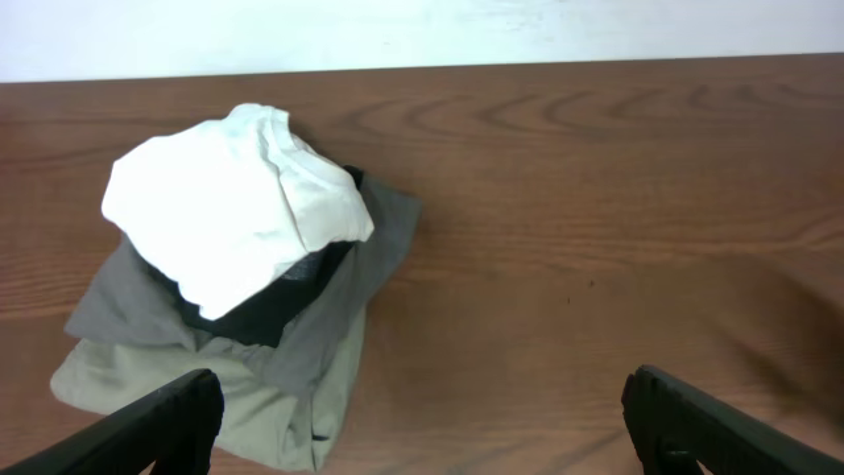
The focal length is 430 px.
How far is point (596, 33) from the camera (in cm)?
63.5
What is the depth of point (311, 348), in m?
0.398
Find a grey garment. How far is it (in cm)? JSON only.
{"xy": [124, 314], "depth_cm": 41.0}
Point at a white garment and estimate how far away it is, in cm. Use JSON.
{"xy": [227, 199], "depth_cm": 37.6}
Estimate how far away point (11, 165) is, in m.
0.554
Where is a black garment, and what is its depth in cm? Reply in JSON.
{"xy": [253, 323], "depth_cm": 38.4}
